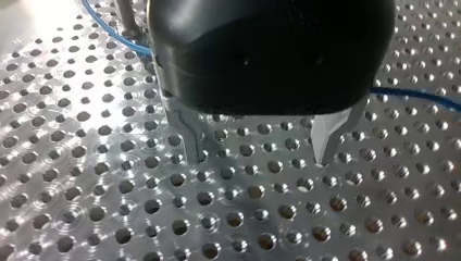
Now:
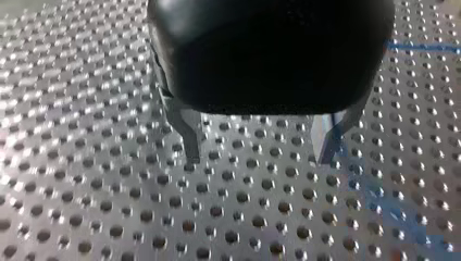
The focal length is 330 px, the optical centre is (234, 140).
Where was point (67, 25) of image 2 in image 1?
[22, 92]
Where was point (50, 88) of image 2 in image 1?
[52, 191]
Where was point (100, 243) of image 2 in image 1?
out of view
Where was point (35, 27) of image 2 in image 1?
out of view
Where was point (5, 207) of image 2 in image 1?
out of view
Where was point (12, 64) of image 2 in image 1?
out of view
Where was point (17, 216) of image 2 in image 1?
out of view
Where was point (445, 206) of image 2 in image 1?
out of view
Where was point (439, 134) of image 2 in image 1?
out of view
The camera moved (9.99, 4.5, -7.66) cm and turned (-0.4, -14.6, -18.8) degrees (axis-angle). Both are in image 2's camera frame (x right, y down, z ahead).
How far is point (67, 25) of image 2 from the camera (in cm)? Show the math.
Match in image 1: (22, 92)
Lens distortion: small
Without the rotation = (22, 92) rotated by (0.4, 14.6, 18.8) degrees = (148, 49)
Shift in x = 148 - 67 = 81 px
Pixels from centre = 148 - 234 = -86 px
Depth = (focal length * move right - pixels from centre * move ahead) / shift = (330 * 9.99 - (-86) * (-7.66)) / 81 = (3296.7 - 658.76) / 81 = 2637.94 / 81 = 32.6 cm
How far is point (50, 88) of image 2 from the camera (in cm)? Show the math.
Match in image 1: (52, 191)
Lens distortion: small
Without the rotation = (52, 191) rotated by (0.4, 14.6, 18.8) degrees = (143, 141)
Shift in x = 143 - 50 = 93 px
Pixels from centre = 143 - 234 = -91 px
Depth = (focal length * move right - pixels from centre * move ahead) / shift = (330 * 9.99 - (-91) * (-7.66)) / 93 = (3296.7 - 697.06) / 93 = 2599.64 / 93 = 28.0 cm
